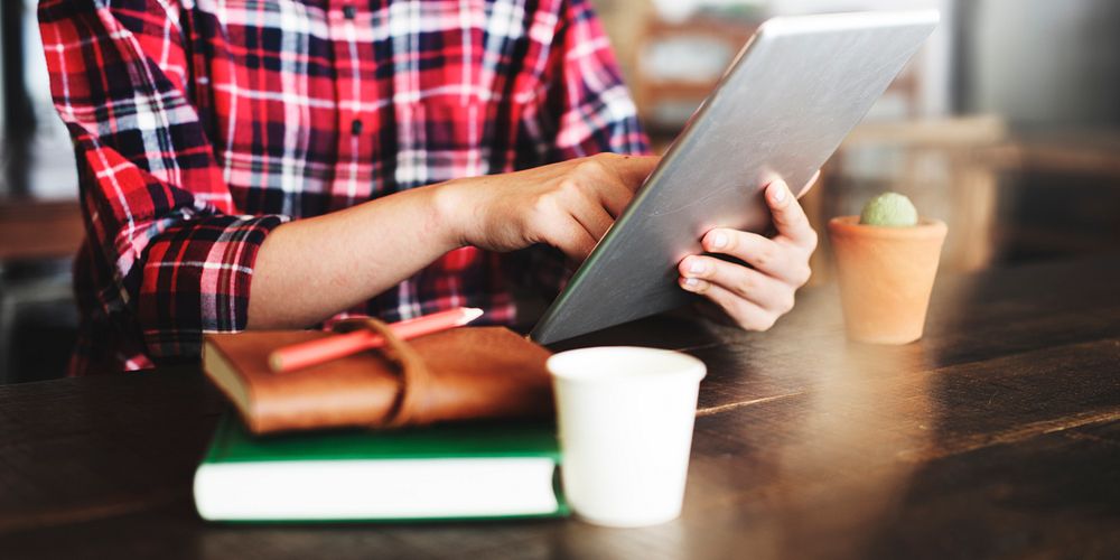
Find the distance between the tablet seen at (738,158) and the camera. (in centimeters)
~89.9 cm
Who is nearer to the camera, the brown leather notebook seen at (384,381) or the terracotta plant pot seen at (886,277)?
the brown leather notebook
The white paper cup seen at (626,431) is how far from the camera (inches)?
~26.7 in
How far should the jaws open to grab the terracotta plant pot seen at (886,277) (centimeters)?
~7.3 cm
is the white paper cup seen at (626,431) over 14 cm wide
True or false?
false
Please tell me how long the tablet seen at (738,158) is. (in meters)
~0.287 m
